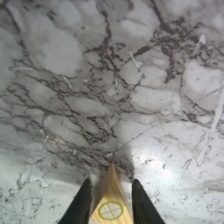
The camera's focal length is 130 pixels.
camera-to-plain tan wooden block at <110, 193> distance - 0.08 m
